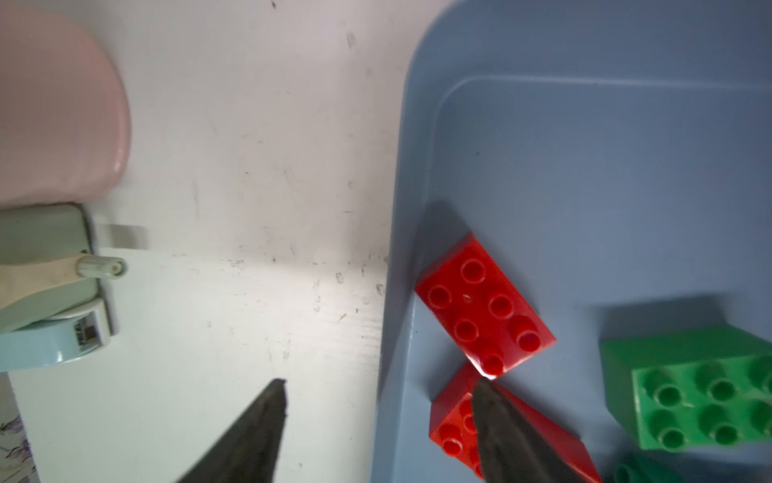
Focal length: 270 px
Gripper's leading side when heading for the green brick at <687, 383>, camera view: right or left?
right
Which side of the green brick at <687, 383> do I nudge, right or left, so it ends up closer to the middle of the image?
right
